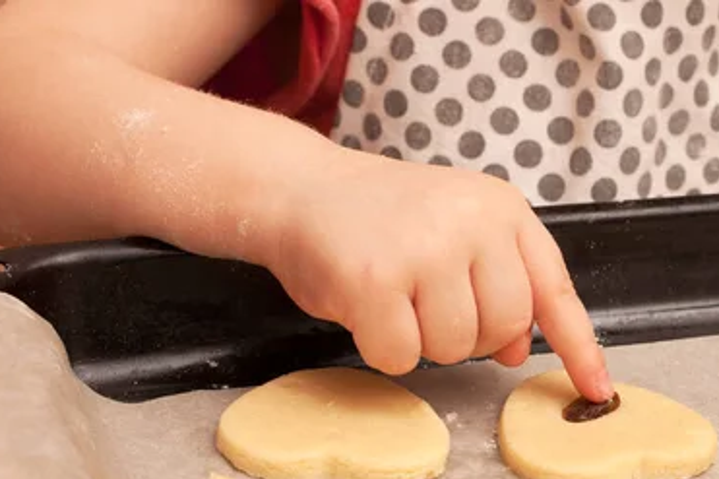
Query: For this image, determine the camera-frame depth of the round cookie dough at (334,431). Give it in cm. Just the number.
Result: 51.0
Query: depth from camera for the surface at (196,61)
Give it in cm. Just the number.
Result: 61.6
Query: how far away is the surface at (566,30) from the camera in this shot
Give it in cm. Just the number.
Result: 63.7
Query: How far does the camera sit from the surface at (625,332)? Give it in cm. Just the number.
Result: 58.5
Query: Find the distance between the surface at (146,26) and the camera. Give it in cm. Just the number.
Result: 59.0
